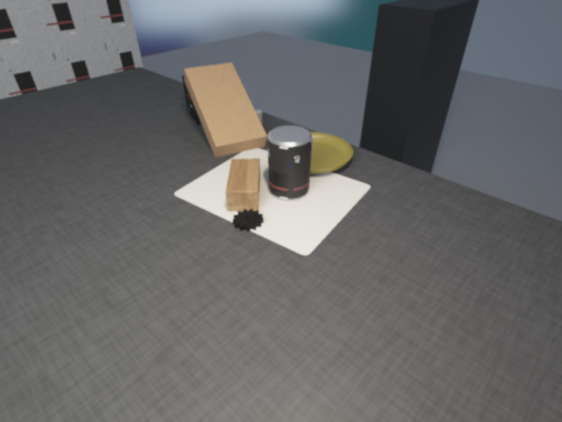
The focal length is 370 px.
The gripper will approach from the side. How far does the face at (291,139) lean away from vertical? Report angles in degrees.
88°.
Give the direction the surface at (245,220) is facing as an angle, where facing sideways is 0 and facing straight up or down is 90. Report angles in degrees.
87°.
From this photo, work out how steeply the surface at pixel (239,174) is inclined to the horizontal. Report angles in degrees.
0°.
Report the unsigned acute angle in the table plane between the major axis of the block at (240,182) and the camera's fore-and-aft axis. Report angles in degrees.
1°.
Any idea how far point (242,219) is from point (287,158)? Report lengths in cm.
12.1 cm.
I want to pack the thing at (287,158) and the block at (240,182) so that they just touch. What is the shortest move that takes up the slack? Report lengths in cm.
1.6 cm.
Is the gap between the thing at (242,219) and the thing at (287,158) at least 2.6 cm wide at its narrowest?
Yes.
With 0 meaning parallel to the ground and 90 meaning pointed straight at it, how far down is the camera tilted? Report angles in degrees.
37°.
